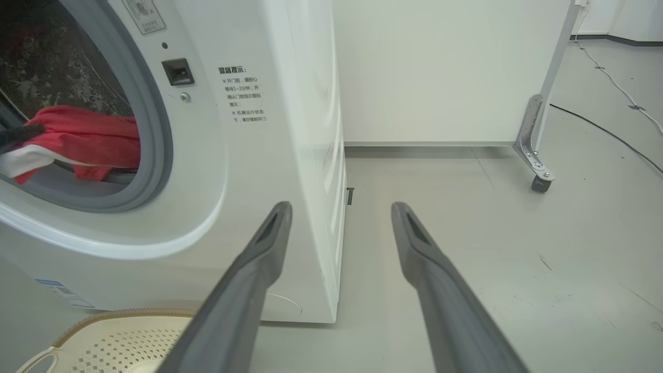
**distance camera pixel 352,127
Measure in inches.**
33 inches from the camera.

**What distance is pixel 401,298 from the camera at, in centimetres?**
About 51 centimetres from the camera.

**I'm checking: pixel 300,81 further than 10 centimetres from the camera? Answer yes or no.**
yes

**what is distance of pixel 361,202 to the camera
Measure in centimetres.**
Pixel 361,202 sits about 73 centimetres away.

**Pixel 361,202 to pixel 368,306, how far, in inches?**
Estimated: 12 inches.

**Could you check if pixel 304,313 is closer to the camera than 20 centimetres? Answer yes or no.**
no

